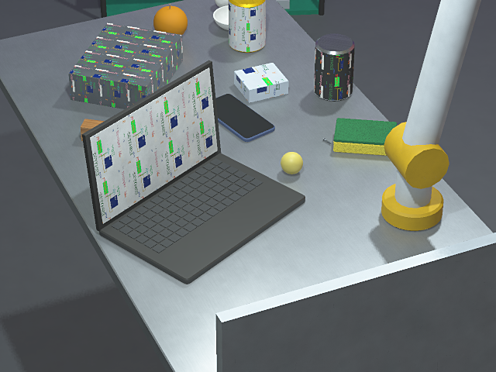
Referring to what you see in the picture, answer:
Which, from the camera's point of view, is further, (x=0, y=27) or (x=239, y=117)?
(x=0, y=27)

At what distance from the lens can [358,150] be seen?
2795mm

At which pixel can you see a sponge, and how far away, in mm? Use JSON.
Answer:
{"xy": [361, 136], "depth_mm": 2797}

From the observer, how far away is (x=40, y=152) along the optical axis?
9.292 ft

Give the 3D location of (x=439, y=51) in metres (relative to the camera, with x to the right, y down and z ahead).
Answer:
(0.303, -0.213, 2.452)

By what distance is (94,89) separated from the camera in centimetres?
291.4

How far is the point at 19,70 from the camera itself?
9.952ft

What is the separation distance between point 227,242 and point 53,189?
1441mm

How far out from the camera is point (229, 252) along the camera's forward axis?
2.556m

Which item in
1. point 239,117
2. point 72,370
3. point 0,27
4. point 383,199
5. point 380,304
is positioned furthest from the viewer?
point 0,27

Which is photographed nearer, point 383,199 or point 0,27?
point 383,199

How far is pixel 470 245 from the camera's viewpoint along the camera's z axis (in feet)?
7.040

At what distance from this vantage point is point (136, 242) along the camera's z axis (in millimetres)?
2570

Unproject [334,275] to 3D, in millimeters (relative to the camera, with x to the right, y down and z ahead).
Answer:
(141, 146, 2520)

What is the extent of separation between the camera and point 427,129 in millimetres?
2523

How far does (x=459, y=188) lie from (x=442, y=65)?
4.946 ft

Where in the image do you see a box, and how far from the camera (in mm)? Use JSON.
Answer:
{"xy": [125, 66], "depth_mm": 2931}

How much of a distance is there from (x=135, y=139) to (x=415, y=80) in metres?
1.893

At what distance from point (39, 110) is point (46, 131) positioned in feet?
0.240
